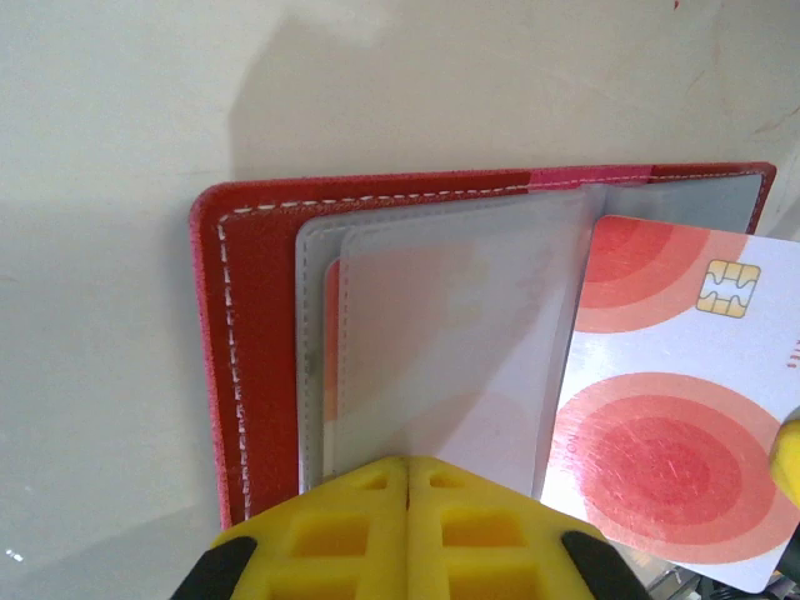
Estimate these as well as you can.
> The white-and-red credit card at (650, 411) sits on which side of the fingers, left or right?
right
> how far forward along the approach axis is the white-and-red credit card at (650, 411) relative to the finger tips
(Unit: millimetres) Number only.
17
